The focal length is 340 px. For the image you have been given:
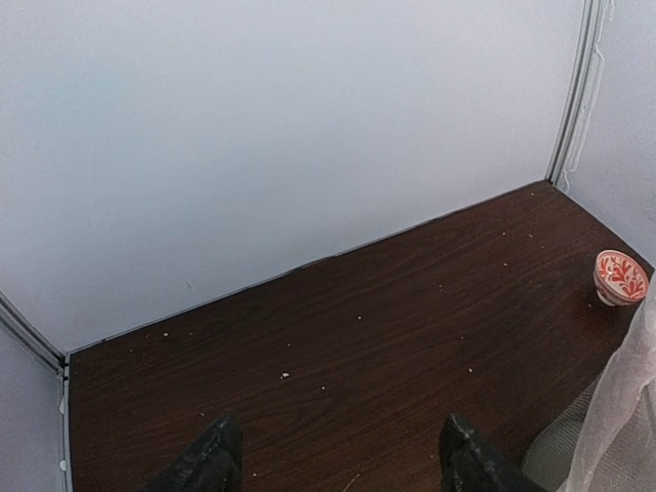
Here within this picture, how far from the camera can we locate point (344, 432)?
38.4cm

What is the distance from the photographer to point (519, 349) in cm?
44.2

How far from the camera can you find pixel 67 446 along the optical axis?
0.35m

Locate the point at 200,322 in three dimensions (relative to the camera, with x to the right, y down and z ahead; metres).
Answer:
(-0.217, 0.104, 0.515)

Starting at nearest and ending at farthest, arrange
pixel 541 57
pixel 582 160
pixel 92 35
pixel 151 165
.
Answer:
pixel 92 35 < pixel 151 165 < pixel 541 57 < pixel 582 160

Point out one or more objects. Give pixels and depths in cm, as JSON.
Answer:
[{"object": "small red-patterned bowl", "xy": [619, 277], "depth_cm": 48.4}]

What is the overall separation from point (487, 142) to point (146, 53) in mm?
596

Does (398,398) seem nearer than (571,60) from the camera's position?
Yes

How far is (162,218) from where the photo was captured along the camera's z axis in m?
0.43

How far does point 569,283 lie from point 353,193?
16.45 inches

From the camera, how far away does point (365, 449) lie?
367mm

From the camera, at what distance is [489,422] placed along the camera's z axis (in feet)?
1.22

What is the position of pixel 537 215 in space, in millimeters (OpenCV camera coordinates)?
(433, -89, 653)

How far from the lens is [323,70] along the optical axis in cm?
40.4

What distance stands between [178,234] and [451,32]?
1.675 ft

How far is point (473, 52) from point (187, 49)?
43.3 centimetres

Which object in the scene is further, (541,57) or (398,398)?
(541,57)

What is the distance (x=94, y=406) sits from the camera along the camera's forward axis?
404mm
